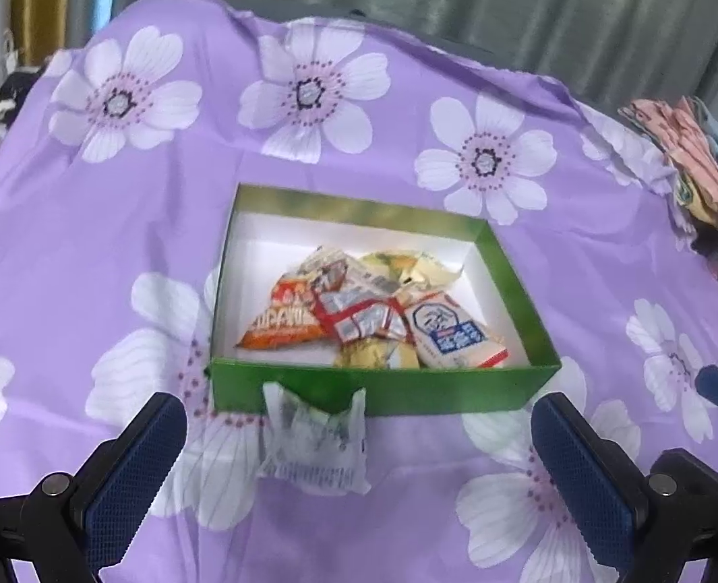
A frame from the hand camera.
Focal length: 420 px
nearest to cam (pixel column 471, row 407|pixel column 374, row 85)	pixel column 471, row 407
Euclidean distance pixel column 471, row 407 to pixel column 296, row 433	16 cm
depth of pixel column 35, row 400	23 cm
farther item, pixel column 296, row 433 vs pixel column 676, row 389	pixel column 676, row 389
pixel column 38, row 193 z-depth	36 cm
